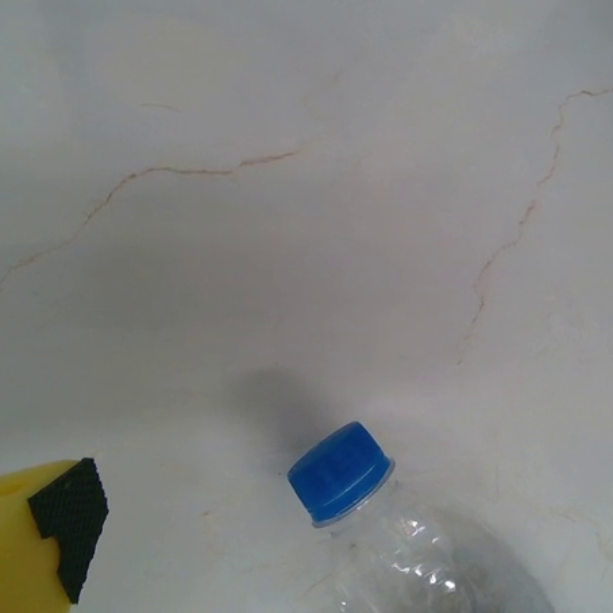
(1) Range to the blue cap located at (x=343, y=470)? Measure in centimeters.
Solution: Roughly 15.9 centimeters from the viewpoint.
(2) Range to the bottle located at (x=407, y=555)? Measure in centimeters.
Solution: Roughly 19.7 centimeters from the viewpoint.
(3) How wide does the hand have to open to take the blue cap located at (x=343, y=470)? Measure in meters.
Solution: roughly 0.029 meters
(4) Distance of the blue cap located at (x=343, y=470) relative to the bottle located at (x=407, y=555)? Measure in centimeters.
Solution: They're about 6.4 centimeters apart.
